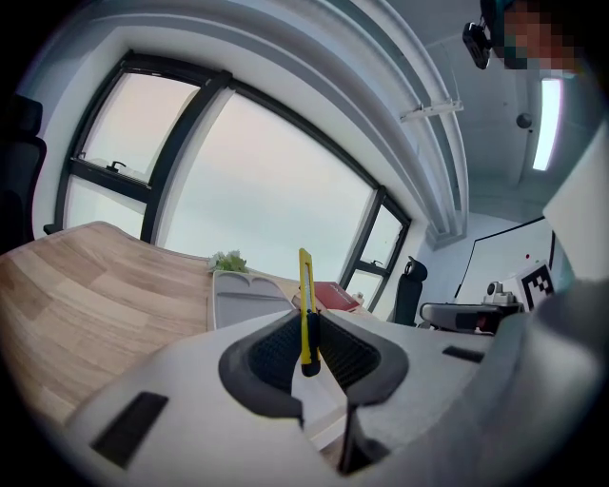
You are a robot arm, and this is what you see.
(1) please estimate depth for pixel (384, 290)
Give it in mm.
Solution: 1891
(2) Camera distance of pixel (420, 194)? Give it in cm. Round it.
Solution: 134
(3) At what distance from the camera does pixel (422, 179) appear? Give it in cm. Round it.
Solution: 119
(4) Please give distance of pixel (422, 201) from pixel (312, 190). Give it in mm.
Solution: 1405
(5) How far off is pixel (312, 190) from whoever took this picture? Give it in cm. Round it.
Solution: 107
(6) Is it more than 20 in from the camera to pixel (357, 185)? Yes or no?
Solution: yes
